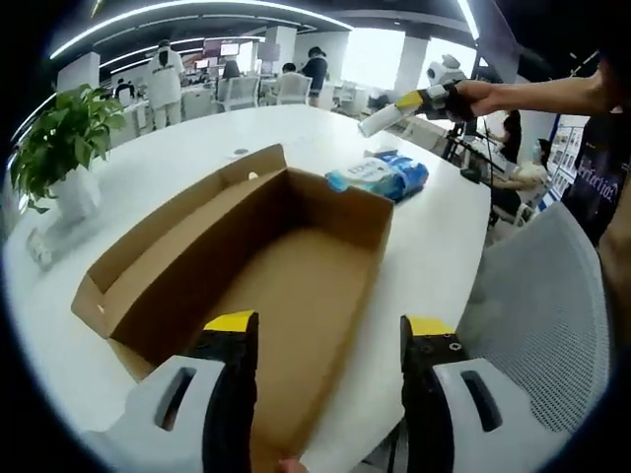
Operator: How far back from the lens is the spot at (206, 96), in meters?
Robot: 2.174
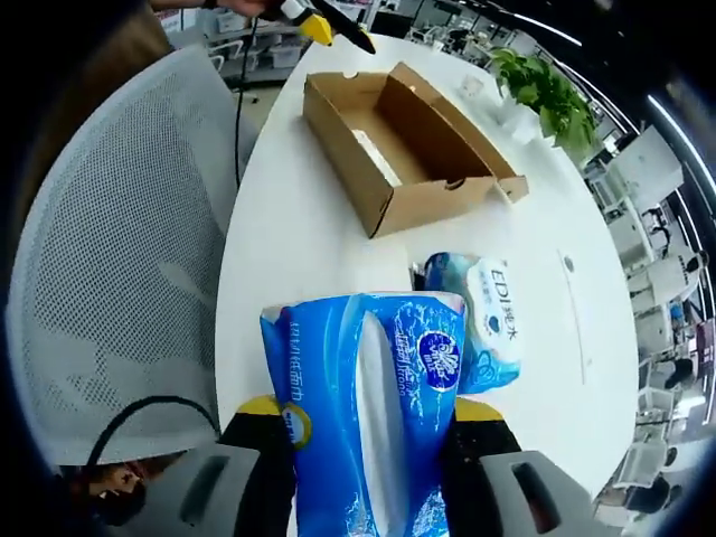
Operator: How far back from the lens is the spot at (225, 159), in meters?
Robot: 0.230
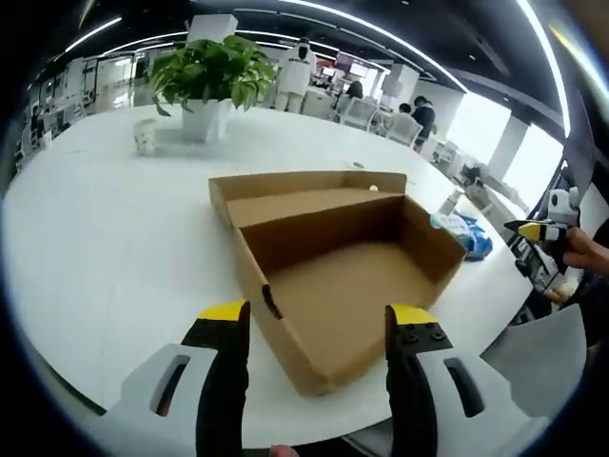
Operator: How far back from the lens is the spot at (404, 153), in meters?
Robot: 1.005
